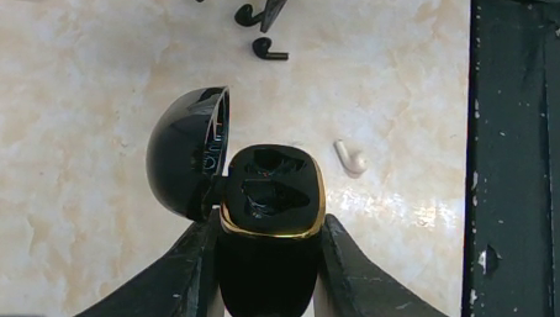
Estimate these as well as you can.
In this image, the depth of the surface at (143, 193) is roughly 38 cm.
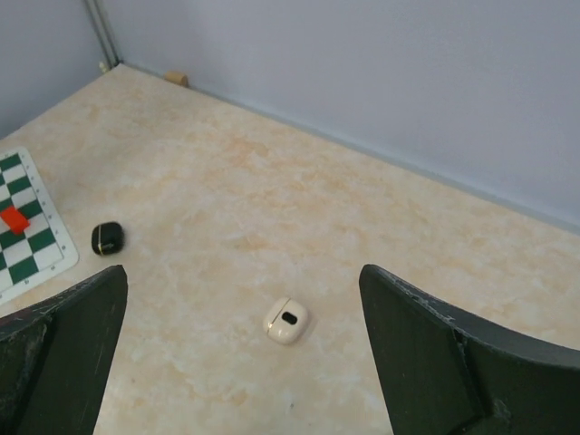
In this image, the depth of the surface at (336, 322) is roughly 48 cm.
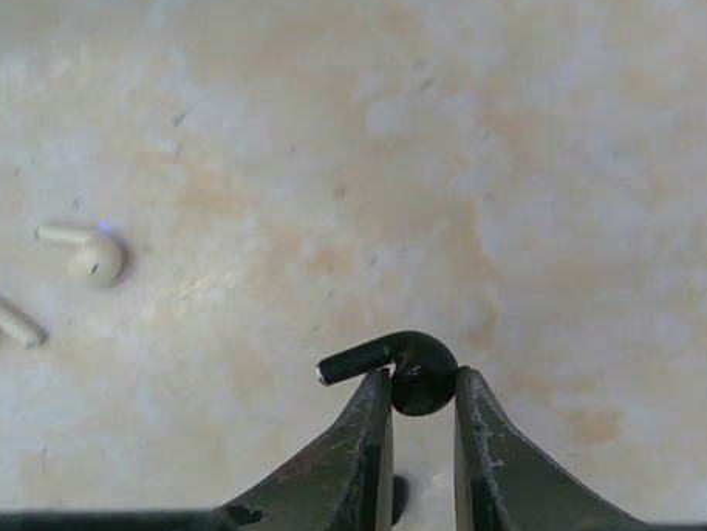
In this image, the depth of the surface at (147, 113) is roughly 25 cm.
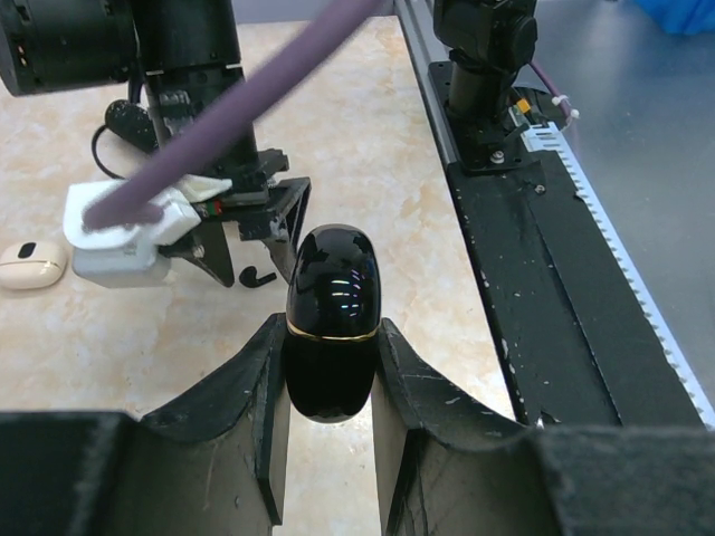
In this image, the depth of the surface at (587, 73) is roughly 60 cm.
